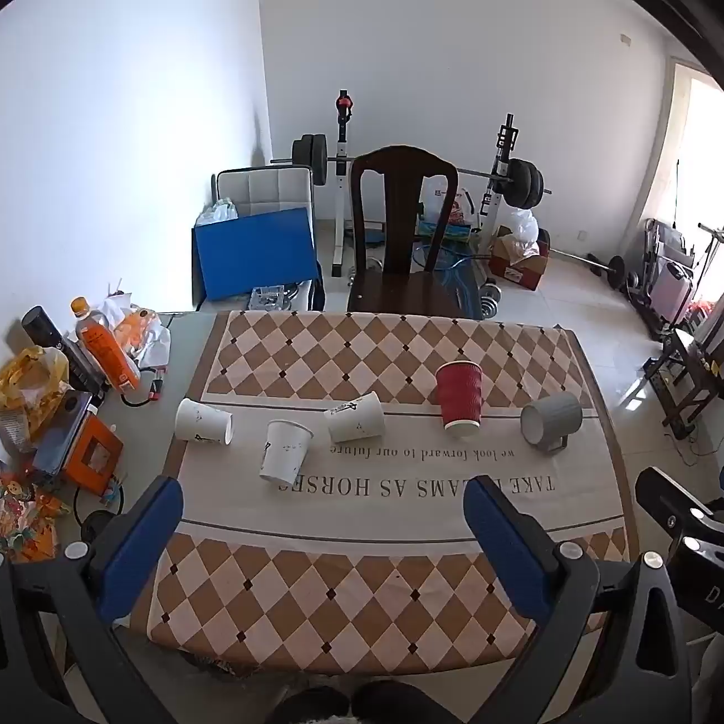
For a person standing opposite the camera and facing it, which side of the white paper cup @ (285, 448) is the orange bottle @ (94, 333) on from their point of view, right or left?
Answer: right
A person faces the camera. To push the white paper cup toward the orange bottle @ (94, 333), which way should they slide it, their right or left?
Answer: right
